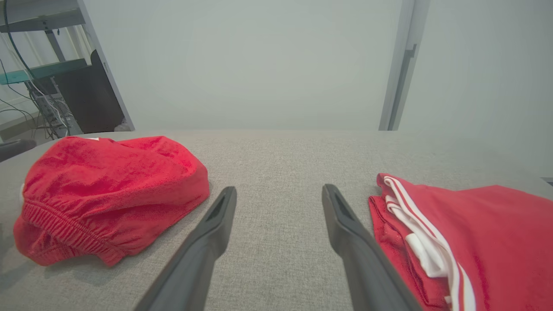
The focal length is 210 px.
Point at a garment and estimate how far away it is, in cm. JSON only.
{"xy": [110, 190], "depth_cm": 17.9}
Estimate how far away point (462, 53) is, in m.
0.57
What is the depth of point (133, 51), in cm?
68.8
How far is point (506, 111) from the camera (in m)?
0.63
